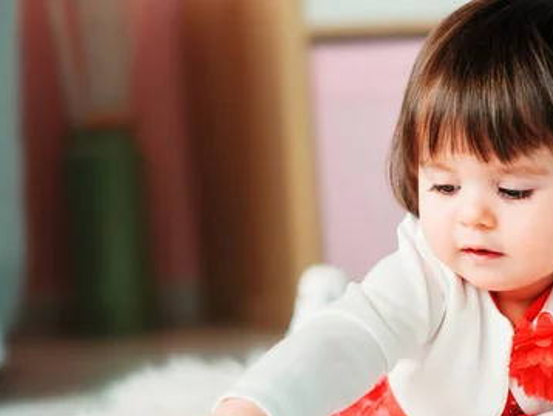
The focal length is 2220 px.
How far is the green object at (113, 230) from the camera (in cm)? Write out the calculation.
Edge pixels: (101, 126), (114, 335)
Real size: about 26.1 cm
Size in the image = sqrt((114 - 101)^2 + (335 - 126)^2) = 209 px
Depth = focal length * real size / size in the image = 2220 * 26.1 / 209 = 277.2 cm
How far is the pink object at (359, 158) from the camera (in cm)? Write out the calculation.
Edge pixels: (362, 41), (362, 276)
Real size: about 25.7 cm
Size in the image = 276 - 41 = 235 px
Depth = focal length * real size / size in the image = 2220 * 25.7 / 235 = 242.8 cm
